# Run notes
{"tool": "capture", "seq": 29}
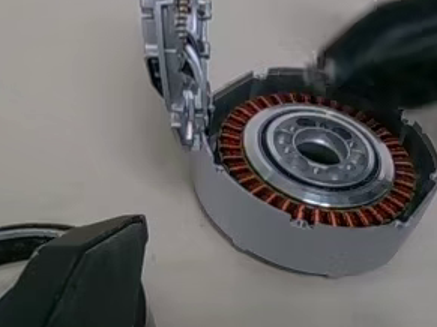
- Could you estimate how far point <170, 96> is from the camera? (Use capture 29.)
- That's 0.157 m.
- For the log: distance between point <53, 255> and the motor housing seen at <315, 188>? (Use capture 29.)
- Around 0.118 m.
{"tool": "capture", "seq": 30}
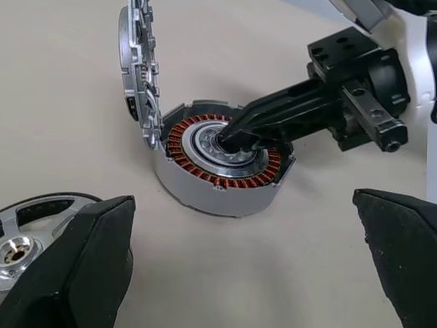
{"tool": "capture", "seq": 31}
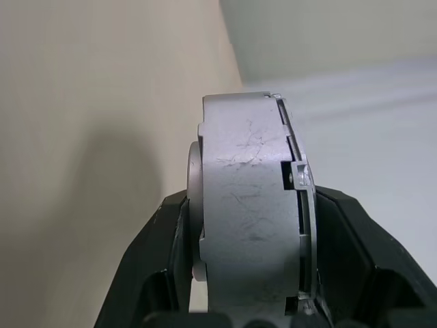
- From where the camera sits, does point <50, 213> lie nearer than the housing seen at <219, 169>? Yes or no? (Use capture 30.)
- Yes.
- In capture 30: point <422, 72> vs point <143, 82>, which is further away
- Point <422, 72> is farther.
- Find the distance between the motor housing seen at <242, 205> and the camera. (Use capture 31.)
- 0.076 m.
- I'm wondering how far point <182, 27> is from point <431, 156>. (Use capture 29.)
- About 0.095 m apart.
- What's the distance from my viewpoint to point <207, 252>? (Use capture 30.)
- It's roughly 0.165 m from the lens.
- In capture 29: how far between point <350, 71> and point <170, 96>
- About 0.061 m, straight-line.
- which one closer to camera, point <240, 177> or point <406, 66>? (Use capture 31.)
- Point <240, 177> is nearer.
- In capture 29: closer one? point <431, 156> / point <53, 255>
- Point <53, 255> is closest.
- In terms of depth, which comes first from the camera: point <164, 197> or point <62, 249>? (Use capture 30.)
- Point <62, 249> is nearer.
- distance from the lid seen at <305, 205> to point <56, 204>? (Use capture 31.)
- Roughly 0.093 m.
